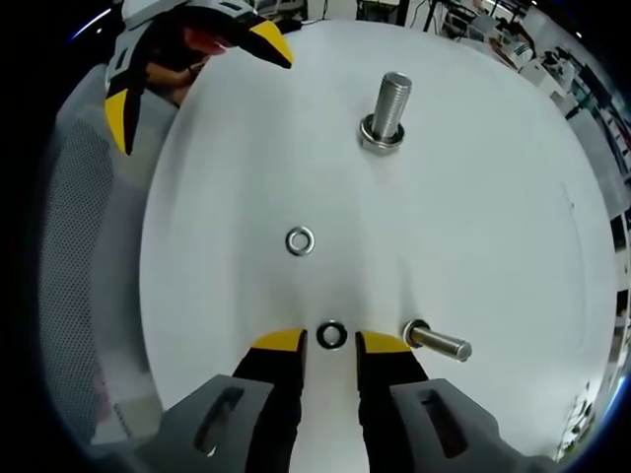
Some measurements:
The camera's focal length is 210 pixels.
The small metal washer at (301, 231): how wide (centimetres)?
1.9 cm wide.
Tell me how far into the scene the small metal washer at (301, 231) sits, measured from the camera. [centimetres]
About 14.0 cm from the camera.
